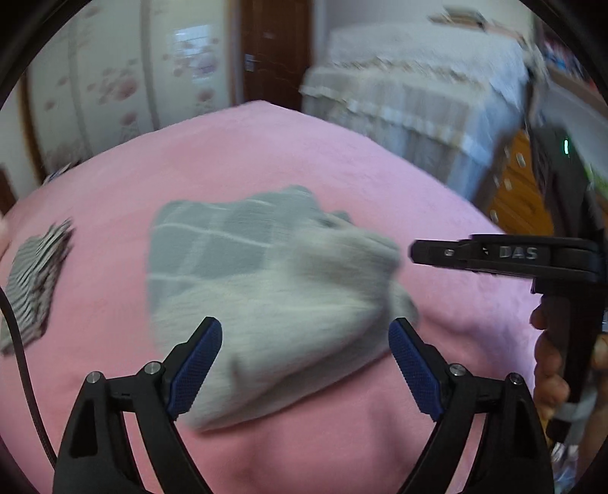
how far apart point (426, 84) and point (272, 102)
[A] 1.015 m
[B] 2.167 m
B
I'm trying to tell which is farther from the camera, point (225, 87) or point (143, 157).
[A] point (225, 87)
[B] point (143, 157)
A
Is it more than 0.3 m from the camera to point (426, 84)?
[A] Yes
[B] No
A
Depth to point (242, 125), please.
[A] 1.737 m
[B] 0.814 m
B
Quick one: depth of point (383, 136)?
[A] 1.078 m
[B] 2.366 m
[C] 0.492 m
[D] 5.191 m
A
Does the gap between the lens and point (344, 180) exceed 1 m?
[A] No
[B] Yes
A
